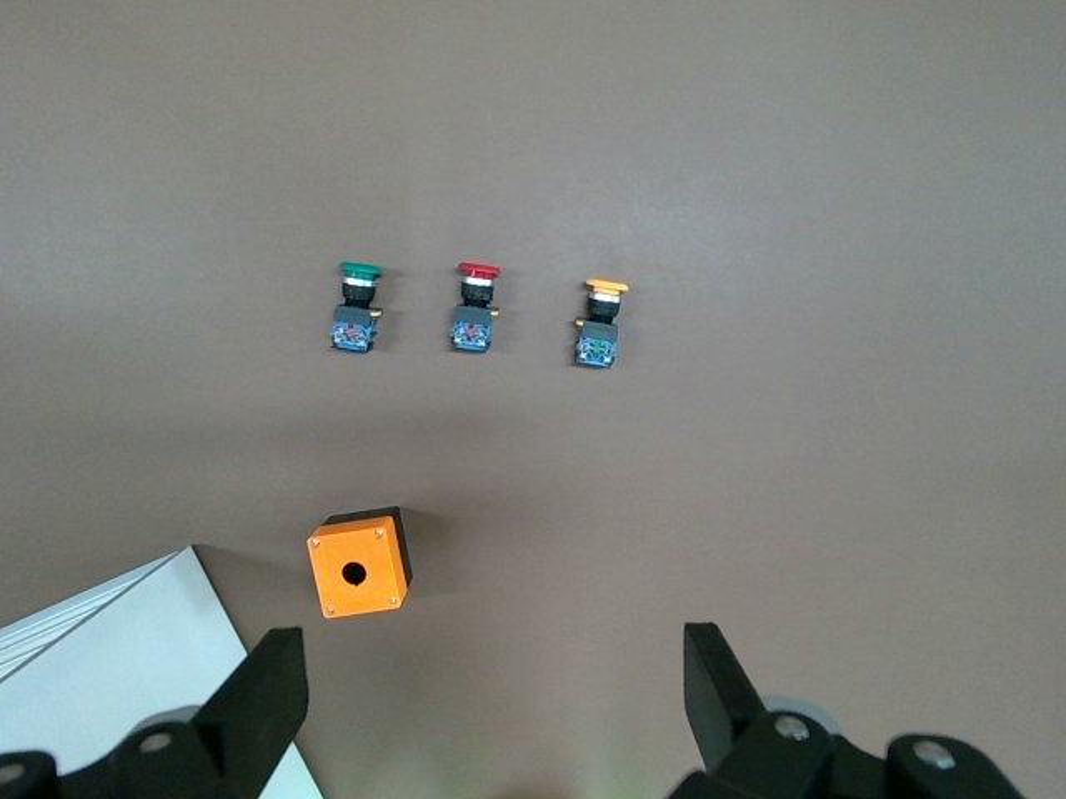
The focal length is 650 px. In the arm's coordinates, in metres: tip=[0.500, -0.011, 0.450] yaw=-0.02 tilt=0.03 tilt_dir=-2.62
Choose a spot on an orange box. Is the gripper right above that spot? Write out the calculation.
Orange box: pixel (360, 565)
Spot straight below the gripper: (531, 403)
Error right in the image ≈ -0.154 m
Error up in the image ≈ -0.139 m
Image right, in the arm's axes = (cos(yaw), sin(yaw)) = (cos(-0.02), sin(-0.02)) = (1.000, -0.020)
Image up, in the arm's axes = (-sin(yaw), cos(yaw)) = (0.020, 1.000)
Move = error right × image right + error up × image up = -0.154 × (1.000, -0.020) + (-0.139) × (0.020, 1.000) = (-0.157, -0.136) m
New position = tip + move = (0.500, -0.011) + (-0.157, -0.136) = (0.343, -0.147) m
Distance to move = √((-0.157)² + (-0.136)²) = 0.208 m
Lined up (within 0.02 m)? 0.208 ≥ 0.02, so no
